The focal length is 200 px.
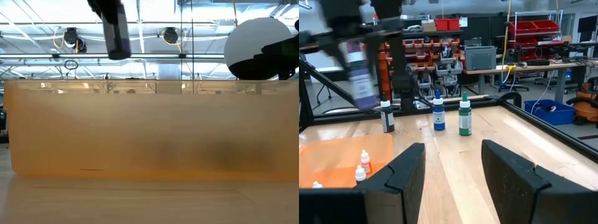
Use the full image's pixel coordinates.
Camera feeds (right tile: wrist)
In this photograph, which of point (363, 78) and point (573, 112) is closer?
point (363, 78)

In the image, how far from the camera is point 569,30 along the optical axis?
4637mm

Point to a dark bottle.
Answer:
(387,116)

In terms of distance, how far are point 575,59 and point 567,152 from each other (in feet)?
9.878

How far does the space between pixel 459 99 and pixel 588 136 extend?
201.2 centimetres

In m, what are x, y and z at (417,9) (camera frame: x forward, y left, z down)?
(3.813, 0.611, -1.978)

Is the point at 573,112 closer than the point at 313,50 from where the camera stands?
No

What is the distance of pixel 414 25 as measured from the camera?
2.157 metres

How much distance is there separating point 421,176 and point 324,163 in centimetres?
42.1

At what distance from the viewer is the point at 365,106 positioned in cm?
32.9

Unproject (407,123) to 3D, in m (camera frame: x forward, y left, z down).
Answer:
(0.659, 0.139, 0.038)

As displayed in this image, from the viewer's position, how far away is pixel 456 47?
2218 mm

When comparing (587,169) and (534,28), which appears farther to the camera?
(534,28)

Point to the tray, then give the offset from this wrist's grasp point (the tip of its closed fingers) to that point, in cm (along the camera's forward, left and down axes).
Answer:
(308, 158), offset (28.2, 29.2, 7.7)

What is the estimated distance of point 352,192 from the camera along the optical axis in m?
0.034

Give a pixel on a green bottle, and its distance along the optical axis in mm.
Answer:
[465, 115], 535 mm

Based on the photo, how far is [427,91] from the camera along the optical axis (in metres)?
2.306

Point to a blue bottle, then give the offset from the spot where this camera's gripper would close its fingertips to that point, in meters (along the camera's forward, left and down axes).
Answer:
(438, 112), offset (0.466, 0.032, -0.018)

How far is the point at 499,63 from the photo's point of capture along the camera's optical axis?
2587mm

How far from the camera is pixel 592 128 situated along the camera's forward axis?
7.971ft

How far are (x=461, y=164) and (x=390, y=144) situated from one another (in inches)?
6.32
